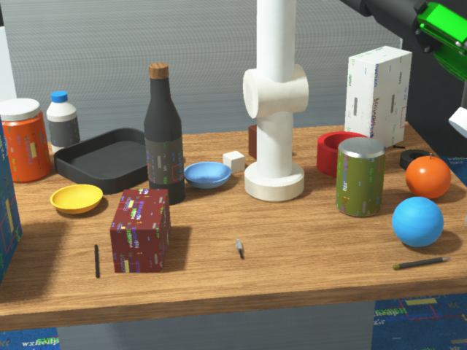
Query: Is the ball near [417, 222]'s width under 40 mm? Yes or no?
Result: no
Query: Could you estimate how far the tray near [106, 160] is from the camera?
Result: roughly 1262 mm
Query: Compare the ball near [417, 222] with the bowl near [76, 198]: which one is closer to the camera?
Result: the ball
